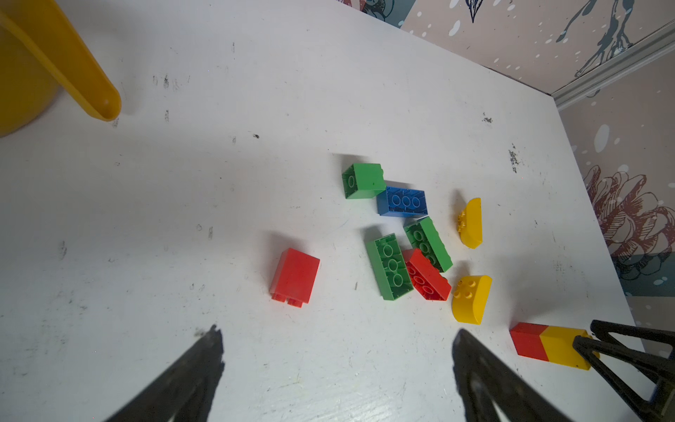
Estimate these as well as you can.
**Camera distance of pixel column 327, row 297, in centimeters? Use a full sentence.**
Seen from the camera, pixel column 327, row 297 lies at a depth of 24.9 centimeters.

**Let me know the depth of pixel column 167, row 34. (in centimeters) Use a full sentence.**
Pixel column 167, row 34 sits 25.4 centimeters from the camera.

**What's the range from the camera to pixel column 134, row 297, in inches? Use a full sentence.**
The range from the camera to pixel column 134, row 297 is 7.3 inches.

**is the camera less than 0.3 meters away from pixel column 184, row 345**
yes

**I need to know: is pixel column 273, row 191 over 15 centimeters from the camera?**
yes

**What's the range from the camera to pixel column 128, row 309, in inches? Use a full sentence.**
In camera coordinates, pixel column 128, row 309 has a depth of 7.2 inches.

